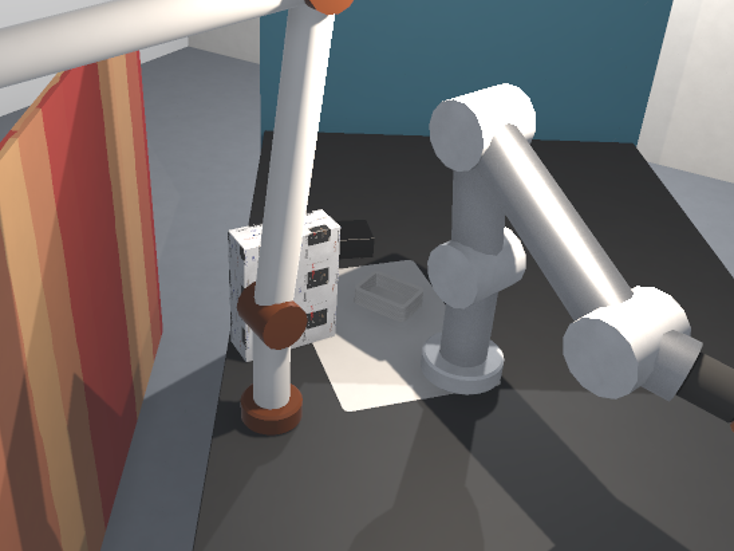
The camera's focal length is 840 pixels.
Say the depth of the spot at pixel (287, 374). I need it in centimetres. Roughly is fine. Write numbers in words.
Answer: one hundred sixteen centimetres
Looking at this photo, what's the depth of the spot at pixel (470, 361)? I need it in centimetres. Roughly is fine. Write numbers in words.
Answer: one hundred twenty-eight centimetres
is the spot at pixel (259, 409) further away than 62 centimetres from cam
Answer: yes
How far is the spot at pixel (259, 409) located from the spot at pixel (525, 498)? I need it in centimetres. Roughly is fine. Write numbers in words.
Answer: thirty-eight centimetres
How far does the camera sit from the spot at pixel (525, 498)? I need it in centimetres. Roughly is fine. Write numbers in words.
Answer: one hundred twelve centimetres
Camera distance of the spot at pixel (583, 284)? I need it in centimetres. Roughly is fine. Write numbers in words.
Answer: ninety-seven centimetres
